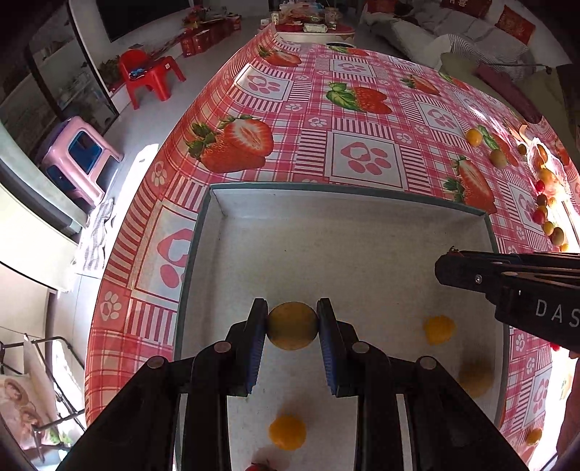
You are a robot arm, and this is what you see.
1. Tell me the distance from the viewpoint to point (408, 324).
128 mm
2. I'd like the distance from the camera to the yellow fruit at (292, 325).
102 mm
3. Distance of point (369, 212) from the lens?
150 mm
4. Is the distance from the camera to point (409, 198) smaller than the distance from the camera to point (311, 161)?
Yes
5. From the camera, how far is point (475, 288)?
89 mm
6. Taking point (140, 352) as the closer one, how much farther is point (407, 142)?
90 mm
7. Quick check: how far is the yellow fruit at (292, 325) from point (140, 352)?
105 mm
